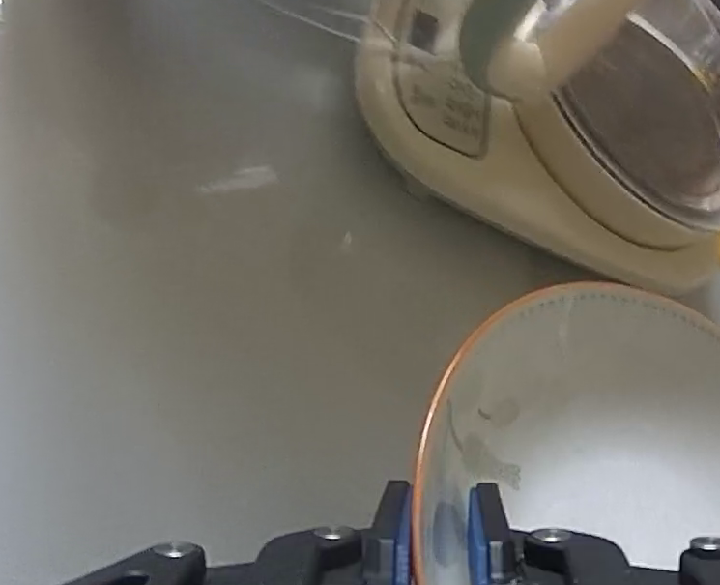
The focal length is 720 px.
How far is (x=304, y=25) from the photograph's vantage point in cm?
34.7

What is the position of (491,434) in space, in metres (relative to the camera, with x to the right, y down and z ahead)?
(0.034, 0.037, 0.185)

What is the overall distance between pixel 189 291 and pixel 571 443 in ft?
0.48

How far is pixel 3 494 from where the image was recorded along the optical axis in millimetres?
209

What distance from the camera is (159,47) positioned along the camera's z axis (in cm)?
30.5

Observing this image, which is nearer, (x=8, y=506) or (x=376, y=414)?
(x=8, y=506)

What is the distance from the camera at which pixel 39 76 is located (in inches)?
10.77

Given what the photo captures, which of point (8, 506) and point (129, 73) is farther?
point (129, 73)

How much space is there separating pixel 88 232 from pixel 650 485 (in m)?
0.21

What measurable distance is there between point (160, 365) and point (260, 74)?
146 millimetres

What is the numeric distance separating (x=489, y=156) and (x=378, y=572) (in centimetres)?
24.9

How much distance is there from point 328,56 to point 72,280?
170 mm

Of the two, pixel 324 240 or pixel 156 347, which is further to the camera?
pixel 324 240

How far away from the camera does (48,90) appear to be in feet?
0.90

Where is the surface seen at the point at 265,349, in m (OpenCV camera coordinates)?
(-0.035, 0.021, 0.269)

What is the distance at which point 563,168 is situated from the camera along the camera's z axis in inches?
12.98

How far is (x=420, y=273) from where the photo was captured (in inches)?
12.33

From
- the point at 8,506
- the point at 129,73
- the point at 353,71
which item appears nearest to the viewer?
the point at 8,506

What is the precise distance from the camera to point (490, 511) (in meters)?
0.13

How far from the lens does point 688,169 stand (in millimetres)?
329

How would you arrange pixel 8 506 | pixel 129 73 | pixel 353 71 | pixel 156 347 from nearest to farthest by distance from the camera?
pixel 8 506 < pixel 156 347 < pixel 129 73 < pixel 353 71

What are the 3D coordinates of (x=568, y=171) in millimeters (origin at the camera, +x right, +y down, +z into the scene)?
(97, -58, 329)

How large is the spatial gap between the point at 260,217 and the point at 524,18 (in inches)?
5.32
